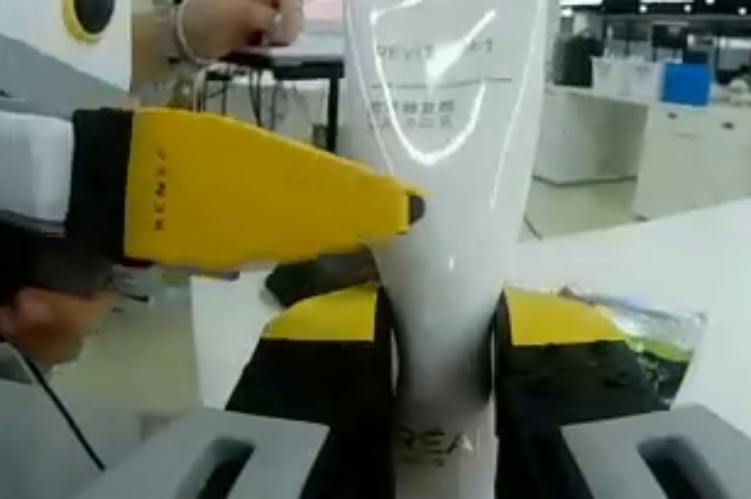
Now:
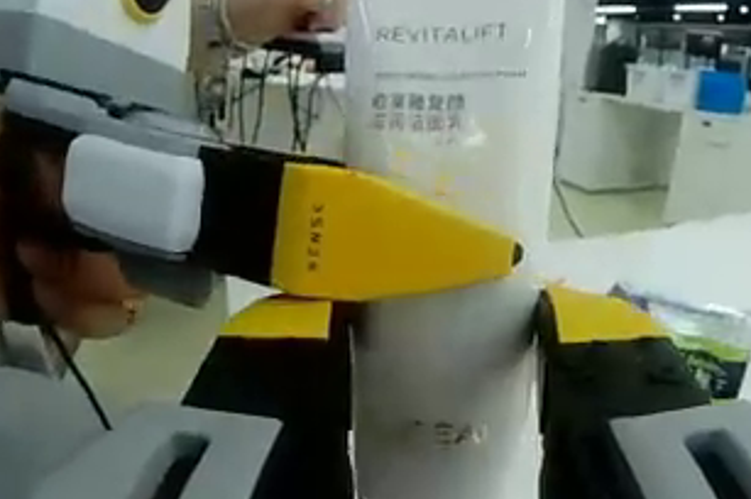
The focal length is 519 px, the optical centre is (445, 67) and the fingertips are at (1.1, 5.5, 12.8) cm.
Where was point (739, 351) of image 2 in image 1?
[683, 352]
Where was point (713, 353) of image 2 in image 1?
[658, 354]
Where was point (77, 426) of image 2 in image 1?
[58, 437]
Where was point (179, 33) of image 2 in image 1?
[121, 53]
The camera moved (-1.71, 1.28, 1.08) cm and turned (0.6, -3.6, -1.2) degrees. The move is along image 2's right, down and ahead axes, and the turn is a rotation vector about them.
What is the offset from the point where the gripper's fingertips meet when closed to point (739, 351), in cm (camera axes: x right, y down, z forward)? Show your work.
In image 1: (683, 352)
Lens distortion: too large to triangulate
Depth ≈ 24.9 cm
Right of the camera ≈ 18.4 cm
Down from the camera ≈ 17.7 cm
Offset = (right, down, depth) − fingertips = (18.4, 17.7, 24.9) − (1.1, 5.5, 12.8) = (17.3, 12.2, 12.1) cm
Between the fingers? no
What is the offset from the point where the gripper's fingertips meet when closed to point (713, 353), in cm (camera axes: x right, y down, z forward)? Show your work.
In image 1: (658, 354)
Lens distortion: too large to triangulate
Depth ≈ 24.8 cm
Right of the camera ≈ 16.2 cm
Down from the camera ≈ 17.4 cm
Offset = (right, down, depth) − fingertips = (16.2, 17.4, 24.8) − (1.1, 5.5, 12.8) = (15.1, 11.9, 12.0) cm
Between the fingers? no
